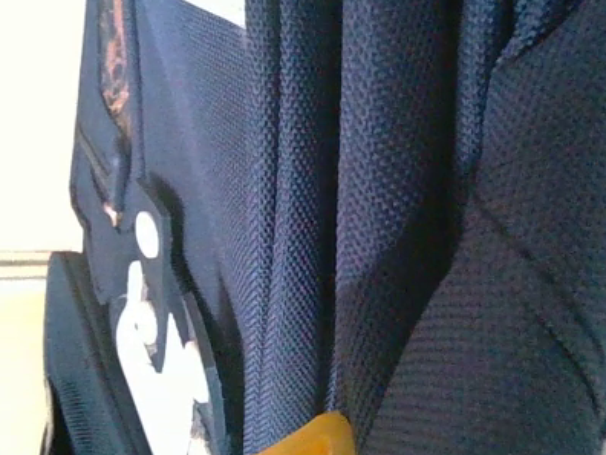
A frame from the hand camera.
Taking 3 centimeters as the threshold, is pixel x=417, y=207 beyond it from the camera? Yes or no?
Yes.
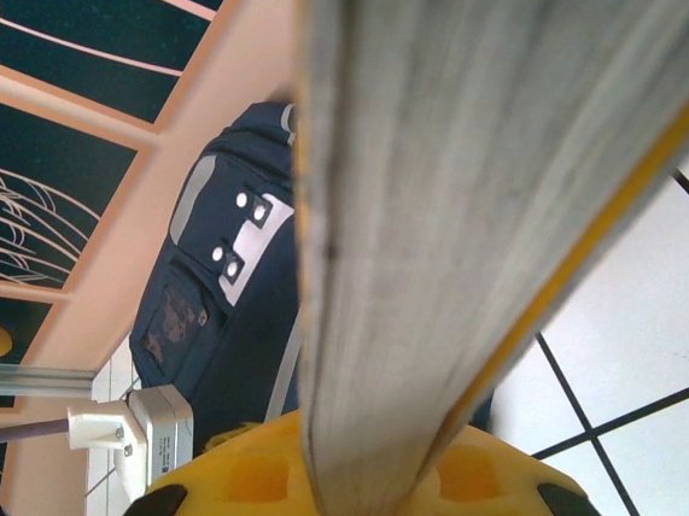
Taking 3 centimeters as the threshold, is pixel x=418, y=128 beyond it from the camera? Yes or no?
Yes.
